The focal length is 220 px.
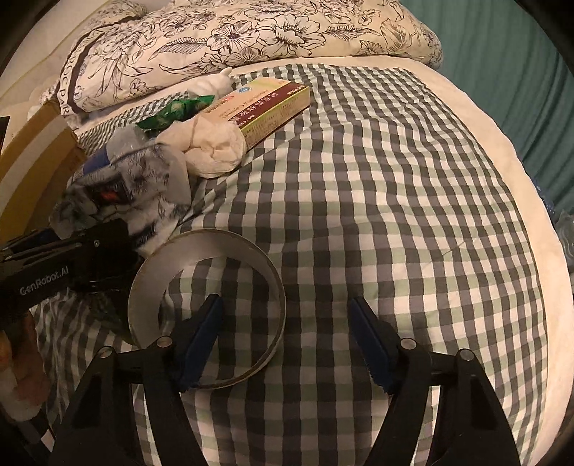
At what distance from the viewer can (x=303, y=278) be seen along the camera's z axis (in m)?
0.13

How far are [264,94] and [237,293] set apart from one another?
194mm

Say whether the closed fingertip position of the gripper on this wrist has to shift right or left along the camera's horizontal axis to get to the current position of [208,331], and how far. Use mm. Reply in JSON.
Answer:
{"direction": "left", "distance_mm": 36}

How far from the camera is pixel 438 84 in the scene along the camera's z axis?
25.6 centimetres

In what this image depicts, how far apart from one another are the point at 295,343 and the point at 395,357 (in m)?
0.06

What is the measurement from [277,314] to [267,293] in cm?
1.4

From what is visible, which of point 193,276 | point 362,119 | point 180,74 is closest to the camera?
point 193,276

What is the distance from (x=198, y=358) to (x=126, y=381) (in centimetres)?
3.3

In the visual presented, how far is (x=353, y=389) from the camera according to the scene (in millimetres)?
92

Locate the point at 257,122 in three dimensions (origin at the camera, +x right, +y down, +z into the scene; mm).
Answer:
(-26, -105, 174)

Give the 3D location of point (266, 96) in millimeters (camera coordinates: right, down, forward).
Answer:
(-21, -146, 190)

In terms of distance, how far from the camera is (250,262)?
130 mm

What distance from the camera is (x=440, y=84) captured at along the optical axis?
258mm

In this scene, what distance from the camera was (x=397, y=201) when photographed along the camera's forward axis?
14.8cm

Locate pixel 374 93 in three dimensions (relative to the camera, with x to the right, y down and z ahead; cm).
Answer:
(11.1, -18.8, 21.9)

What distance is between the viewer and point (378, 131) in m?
0.18

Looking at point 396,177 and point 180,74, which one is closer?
point 396,177

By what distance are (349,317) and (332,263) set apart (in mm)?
33

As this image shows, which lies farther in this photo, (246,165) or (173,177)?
(246,165)

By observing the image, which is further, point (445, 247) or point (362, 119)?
point (362, 119)

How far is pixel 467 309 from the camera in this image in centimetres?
9.9

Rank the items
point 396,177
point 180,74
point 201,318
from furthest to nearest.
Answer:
point 180,74 → point 396,177 → point 201,318

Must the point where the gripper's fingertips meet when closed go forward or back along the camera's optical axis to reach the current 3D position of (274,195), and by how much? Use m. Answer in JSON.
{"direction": "forward", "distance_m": 0.028}

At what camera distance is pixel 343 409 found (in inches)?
3.41

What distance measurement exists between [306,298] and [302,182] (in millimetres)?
85

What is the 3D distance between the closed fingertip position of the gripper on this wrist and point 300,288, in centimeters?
1.3

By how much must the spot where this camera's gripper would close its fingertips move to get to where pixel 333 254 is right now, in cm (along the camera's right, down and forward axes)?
(2.6, -2.8, 0.0)
